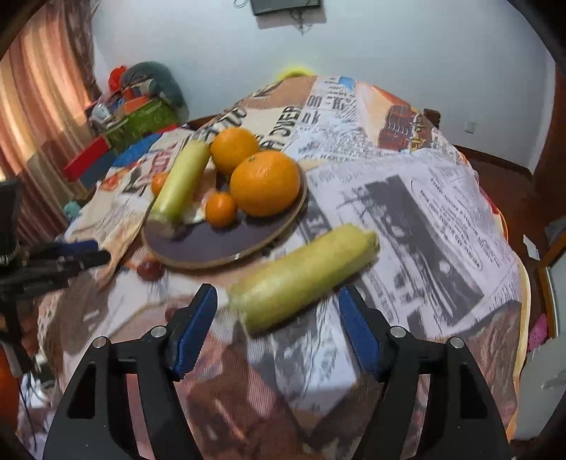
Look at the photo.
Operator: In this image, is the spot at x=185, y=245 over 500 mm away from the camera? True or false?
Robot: False.
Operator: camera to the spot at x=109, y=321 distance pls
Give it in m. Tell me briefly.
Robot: In this image, the depth of the spot at x=109, y=321 is roughly 0.154 m.
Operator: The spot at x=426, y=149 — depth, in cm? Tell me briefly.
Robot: The camera is separated from the spot at x=426, y=149 by 28.1 cm.
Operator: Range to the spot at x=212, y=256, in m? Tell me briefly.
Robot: In this image, the depth of the spot at x=212, y=256 is roughly 0.186 m.
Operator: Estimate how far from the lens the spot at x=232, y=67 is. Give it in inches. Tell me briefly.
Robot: The distance from the camera to the spot at x=232, y=67 is 44.7 in.
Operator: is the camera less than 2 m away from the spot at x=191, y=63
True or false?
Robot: True.
